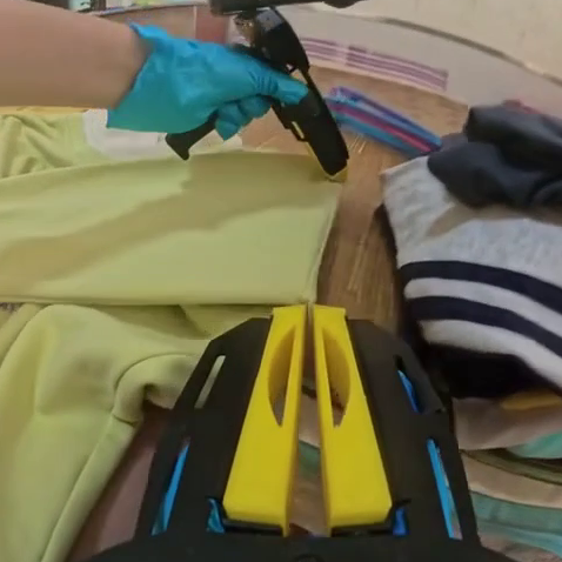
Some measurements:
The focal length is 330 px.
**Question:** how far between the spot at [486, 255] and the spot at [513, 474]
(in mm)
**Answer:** I'd say 170 mm.

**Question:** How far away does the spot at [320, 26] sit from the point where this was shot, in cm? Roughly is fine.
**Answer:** Somewhere near 167 cm.

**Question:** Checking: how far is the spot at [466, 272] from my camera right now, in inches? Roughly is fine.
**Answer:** It's about 6 in away.

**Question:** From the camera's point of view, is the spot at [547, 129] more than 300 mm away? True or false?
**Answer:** false

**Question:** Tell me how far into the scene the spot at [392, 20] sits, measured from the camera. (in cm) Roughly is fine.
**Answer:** Around 153 cm.

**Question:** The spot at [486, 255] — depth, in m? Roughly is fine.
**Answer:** Around 0.15 m.

